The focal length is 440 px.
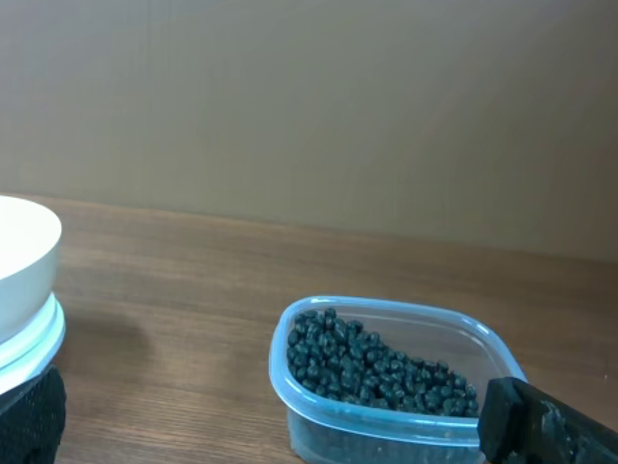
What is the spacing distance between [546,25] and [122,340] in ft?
1.894

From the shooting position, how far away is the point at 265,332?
409 mm

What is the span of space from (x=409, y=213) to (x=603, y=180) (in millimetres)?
256

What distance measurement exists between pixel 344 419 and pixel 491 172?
1.534 ft

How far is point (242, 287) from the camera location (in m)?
0.473

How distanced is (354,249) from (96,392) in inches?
14.27

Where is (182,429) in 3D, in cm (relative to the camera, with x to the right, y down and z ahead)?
(-8.9, 13.8, 30.1)

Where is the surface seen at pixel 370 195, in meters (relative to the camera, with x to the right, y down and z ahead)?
(0.084, -0.050, 0.623)

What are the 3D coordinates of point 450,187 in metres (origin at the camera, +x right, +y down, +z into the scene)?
(0.193, -0.060, 0.617)

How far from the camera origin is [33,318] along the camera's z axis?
31.1 cm

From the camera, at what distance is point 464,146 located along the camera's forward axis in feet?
1.950

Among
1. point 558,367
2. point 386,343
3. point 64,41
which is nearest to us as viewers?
point 386,343

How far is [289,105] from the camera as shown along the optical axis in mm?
574

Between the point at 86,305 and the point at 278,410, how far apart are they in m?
0.215

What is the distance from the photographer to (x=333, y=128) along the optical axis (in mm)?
586

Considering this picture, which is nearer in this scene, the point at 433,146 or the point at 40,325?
the point at 40,325

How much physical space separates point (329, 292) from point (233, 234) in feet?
0.557

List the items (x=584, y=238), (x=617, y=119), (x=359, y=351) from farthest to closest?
(x=584, y=238)
(x=617, y=119)
(x=359, y=351)

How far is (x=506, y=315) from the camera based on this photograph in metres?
0.489

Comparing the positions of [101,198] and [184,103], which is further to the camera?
[101,198]

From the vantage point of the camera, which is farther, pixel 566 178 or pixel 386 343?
pixel 566 178

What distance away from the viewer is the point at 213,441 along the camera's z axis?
296 mm

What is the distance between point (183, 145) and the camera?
59.6 centimetres
